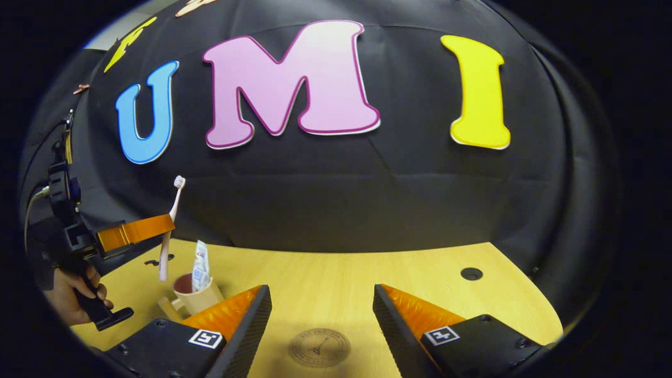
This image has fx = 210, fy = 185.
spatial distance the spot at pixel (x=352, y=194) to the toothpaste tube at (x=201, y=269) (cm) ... 33.0
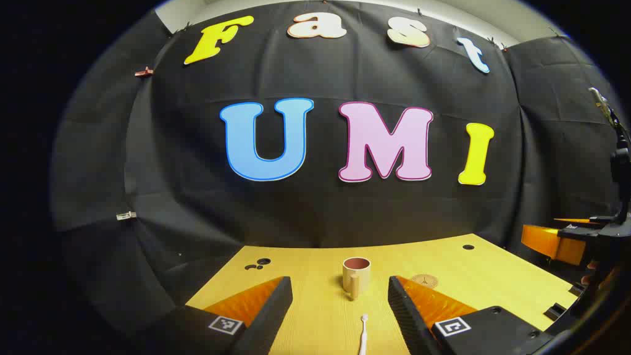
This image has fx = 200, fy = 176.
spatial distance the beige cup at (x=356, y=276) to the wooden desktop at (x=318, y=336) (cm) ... 19.2
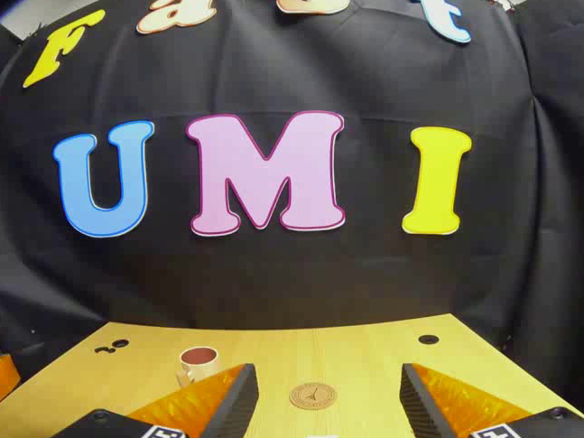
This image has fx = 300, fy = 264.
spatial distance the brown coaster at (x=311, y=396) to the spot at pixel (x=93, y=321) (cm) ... 76.4
